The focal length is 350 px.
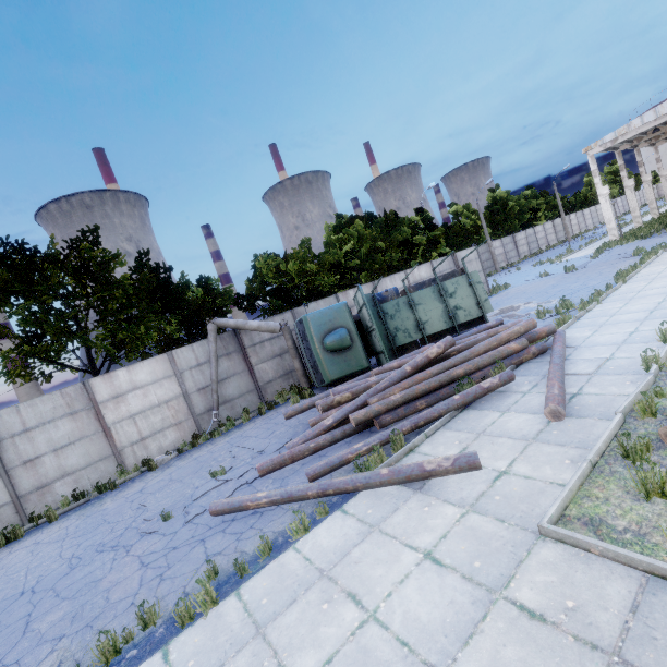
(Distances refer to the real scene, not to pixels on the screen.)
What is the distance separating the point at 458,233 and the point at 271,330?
34362 millimetres

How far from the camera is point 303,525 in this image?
5770 millimetres

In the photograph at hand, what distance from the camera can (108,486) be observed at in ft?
37.7

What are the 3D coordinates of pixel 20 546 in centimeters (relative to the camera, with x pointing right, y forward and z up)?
(-864, 951, -587)

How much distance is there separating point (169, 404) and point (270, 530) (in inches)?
367

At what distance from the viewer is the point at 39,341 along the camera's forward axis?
16751mm

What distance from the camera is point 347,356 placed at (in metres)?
13.2

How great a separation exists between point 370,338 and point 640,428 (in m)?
9.94

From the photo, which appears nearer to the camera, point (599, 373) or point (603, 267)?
point (599, 373)

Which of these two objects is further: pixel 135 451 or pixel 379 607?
pixel 135 451

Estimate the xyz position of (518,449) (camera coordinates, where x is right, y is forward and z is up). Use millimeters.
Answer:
(3204, 6080, -2016)

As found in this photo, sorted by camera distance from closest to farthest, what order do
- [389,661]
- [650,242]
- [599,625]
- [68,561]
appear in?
[599,625] → [389,661] → [68,561] → [650,242]

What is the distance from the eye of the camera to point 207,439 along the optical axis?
13.5 meters

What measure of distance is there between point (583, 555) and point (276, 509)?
16.5ft

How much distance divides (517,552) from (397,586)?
1.48 metres

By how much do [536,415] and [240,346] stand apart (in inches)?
471

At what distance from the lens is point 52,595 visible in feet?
21.6

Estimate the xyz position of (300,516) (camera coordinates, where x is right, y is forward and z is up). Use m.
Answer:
(-0.61, 6.36, -3.34)

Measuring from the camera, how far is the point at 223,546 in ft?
20.5

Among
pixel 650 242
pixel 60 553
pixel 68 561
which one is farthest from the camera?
pixel 650 242

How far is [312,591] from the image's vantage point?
4.58 metres

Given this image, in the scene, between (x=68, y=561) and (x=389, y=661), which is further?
(x=68, y=561)

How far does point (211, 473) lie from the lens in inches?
374
